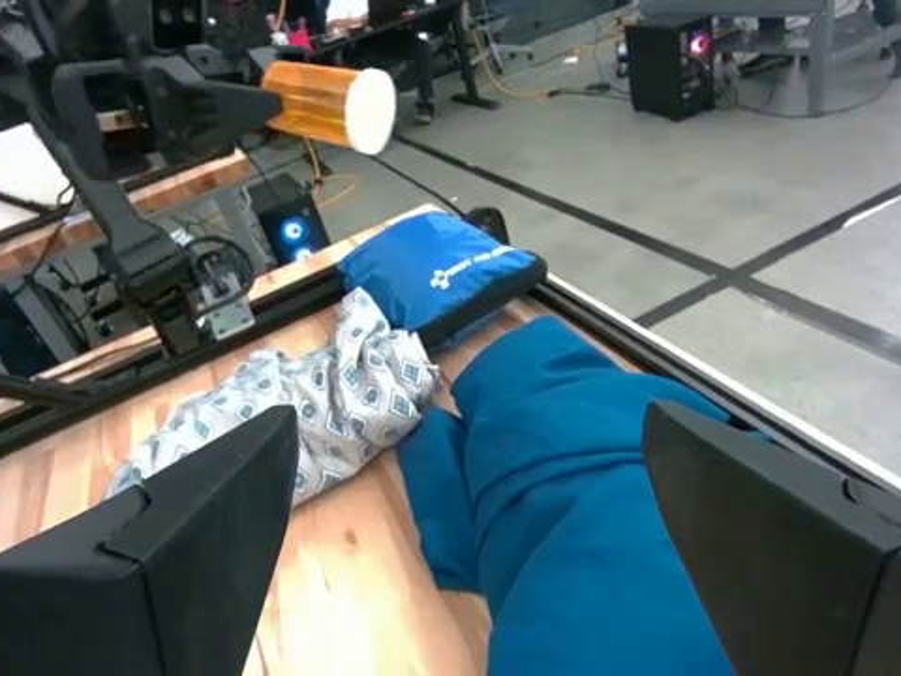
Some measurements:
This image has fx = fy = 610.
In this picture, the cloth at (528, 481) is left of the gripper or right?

Right

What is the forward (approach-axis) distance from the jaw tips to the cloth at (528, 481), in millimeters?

212 millimeters

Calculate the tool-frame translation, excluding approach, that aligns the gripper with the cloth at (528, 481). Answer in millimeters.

Right: 48 millimeters / down: 151 millimeters

